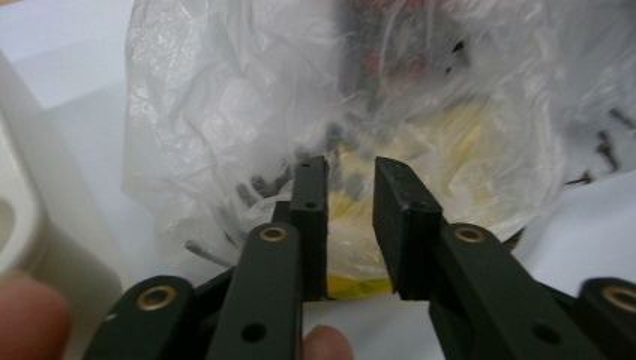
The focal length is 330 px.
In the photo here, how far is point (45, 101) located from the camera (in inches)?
7.39

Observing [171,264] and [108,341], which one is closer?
[108,341]

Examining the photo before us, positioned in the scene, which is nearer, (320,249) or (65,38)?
(320,249)

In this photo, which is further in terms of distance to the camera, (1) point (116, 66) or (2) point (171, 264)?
(1) point (116, 66)

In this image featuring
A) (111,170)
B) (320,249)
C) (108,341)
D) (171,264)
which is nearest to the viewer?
(108,341)

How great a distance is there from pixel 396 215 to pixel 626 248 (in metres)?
0.11

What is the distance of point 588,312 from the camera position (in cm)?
5.3

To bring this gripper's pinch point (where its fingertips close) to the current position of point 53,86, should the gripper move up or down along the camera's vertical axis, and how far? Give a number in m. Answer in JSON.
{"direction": "up", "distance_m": 0.063}

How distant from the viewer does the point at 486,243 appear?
0.07 metres

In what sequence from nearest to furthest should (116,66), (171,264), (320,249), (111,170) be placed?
(320,249)
(171,264)
(111,170)
(116,66)

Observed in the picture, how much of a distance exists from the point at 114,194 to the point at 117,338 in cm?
11.4

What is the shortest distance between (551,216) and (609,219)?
2.2 centimetres

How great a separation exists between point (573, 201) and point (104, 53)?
0.28m

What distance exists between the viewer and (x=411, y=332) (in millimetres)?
106

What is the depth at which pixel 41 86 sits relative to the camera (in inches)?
7.76

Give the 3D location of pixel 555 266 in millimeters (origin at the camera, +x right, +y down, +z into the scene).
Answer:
(88, 32, 119)

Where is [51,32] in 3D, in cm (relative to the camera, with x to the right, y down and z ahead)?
(-19.7, -11.0, 24.0)

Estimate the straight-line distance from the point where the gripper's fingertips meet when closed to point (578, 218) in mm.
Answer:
98

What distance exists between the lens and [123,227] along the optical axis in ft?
0.44

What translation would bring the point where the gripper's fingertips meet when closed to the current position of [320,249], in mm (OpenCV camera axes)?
(-10, 10, -35)

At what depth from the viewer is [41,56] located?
8.64 inches

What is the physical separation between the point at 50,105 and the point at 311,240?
0.20m

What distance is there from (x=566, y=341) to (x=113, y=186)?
0.542 ft

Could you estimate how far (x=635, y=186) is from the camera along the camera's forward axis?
5.48 inches

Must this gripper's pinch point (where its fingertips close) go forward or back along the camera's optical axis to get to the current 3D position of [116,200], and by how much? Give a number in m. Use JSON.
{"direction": "forward", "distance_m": 0.030}

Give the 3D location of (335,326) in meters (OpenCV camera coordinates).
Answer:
(0.006, 0.050, 0.110)

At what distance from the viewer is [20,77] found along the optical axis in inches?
8.03
